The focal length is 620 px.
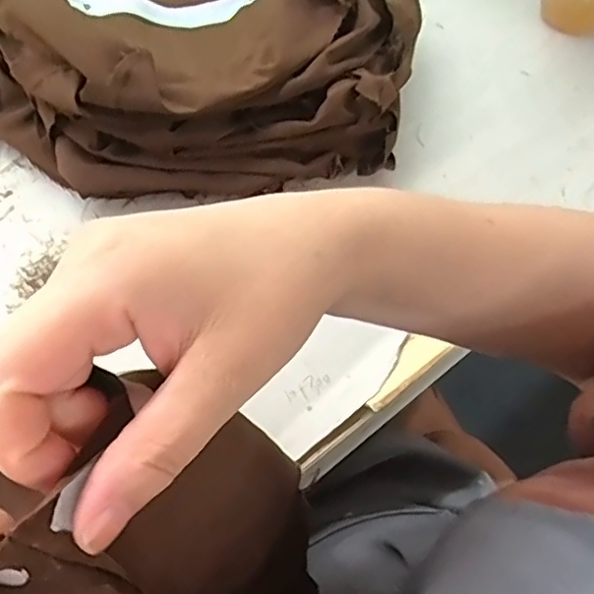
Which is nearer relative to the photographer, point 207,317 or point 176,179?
point 207,317

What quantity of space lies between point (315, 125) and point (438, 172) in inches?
4.78

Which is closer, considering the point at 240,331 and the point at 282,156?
the point at 240,331

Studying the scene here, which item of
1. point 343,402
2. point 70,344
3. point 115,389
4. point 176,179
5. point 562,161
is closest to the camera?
point 70,344

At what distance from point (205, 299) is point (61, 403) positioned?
0.167ft

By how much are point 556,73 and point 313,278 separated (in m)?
0.499

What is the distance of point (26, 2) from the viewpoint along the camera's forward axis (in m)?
0.436

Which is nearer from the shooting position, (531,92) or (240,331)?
(240,331)

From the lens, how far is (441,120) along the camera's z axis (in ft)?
1.742

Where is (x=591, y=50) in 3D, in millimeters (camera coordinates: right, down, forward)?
(281, -236, 604)

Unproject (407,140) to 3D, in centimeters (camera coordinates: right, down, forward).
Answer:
(9.3, -13.2, 52.4)

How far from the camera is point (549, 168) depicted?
20.94 inches

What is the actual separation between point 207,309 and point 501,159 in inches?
16.74

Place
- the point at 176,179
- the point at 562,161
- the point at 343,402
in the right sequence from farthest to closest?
the point at 562,161, the point at 176,179, the point at 343,402

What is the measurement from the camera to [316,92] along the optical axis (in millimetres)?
472

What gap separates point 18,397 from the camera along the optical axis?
15.1 centimetres

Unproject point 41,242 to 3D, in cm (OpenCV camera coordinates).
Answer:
(-19.5, -4.2, 46.0)

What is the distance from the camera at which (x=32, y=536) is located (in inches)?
5.99

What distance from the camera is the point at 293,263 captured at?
18.5cm

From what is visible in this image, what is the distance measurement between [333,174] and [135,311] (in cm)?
35.2

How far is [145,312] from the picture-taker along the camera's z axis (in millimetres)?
163

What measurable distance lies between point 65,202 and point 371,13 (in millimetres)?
282

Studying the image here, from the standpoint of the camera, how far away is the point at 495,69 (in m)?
0.570
